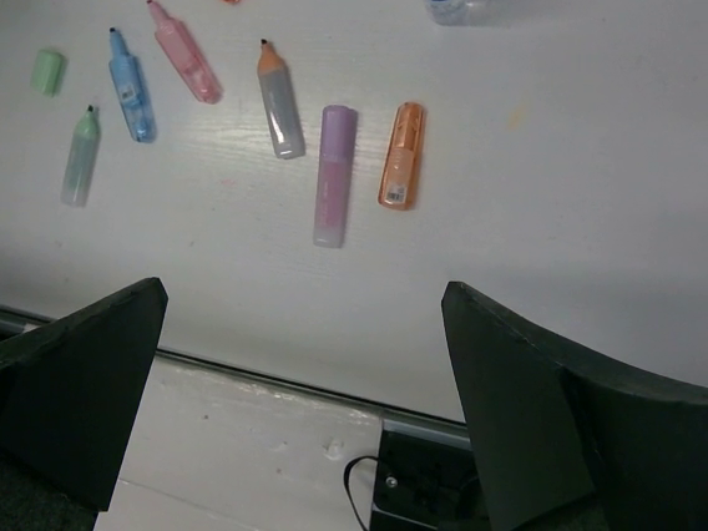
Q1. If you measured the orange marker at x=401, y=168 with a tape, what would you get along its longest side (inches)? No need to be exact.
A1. 3 in

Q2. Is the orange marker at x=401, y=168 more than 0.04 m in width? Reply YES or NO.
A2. NO

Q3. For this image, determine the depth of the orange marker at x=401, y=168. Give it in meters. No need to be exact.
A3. 0.39 m

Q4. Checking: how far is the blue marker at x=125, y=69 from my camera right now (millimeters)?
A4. 459 mm

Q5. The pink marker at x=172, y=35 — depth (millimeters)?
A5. 441 mm

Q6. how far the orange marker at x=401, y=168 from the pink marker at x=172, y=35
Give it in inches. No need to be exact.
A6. 10 in

